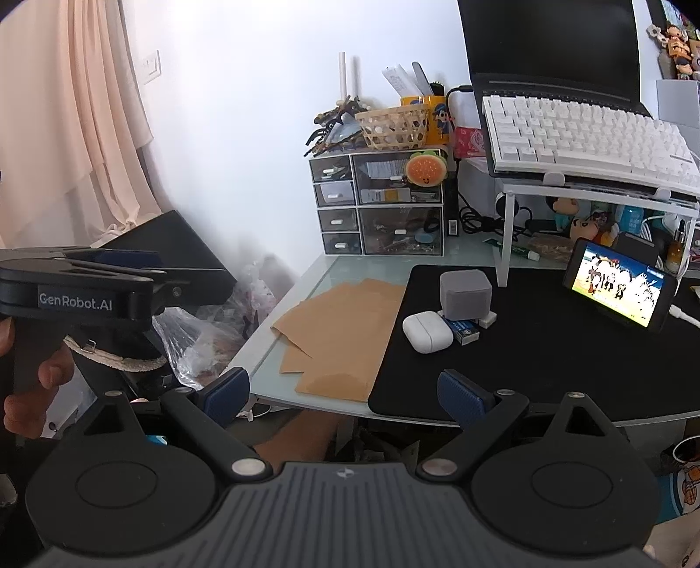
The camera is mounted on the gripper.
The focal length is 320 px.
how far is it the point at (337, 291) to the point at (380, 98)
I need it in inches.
approximately 15.8 in
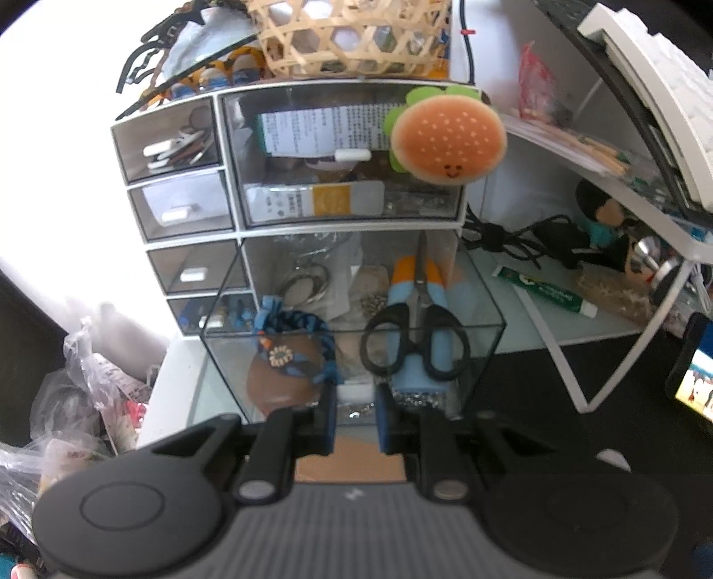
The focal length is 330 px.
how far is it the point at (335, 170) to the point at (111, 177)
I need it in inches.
approximately 12.4 in
